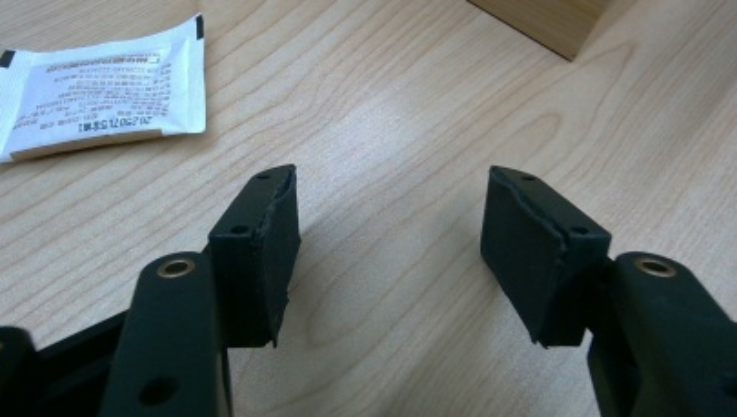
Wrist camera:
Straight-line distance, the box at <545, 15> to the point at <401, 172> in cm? Around 7.7 centimetres.
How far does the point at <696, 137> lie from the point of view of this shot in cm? Around 12.6 centimetres.
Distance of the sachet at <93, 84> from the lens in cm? Around 12.2 centimetres.
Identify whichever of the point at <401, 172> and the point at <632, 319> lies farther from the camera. The point at <401, 172>.
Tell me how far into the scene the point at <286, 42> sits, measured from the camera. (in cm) Around 14.1 centimetres.
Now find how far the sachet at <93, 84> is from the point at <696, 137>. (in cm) Around 19.2 centimetres.
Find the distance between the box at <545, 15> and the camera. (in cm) Around 13.4 centimetres.
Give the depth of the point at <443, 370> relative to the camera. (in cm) Around 9.4 centimetres.
